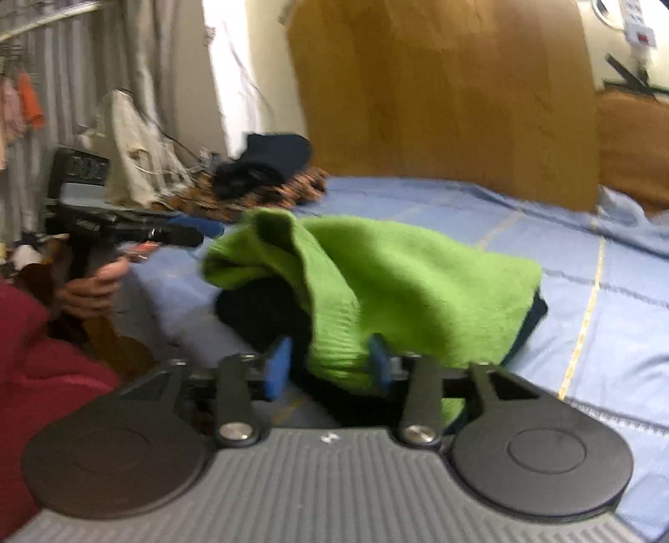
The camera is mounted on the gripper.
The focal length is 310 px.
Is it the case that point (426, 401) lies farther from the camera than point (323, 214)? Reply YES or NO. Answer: NO.
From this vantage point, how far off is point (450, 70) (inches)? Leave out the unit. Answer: 19.3
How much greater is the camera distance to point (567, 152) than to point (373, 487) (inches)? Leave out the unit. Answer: 14.1
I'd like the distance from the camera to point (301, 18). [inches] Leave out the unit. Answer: 25.3
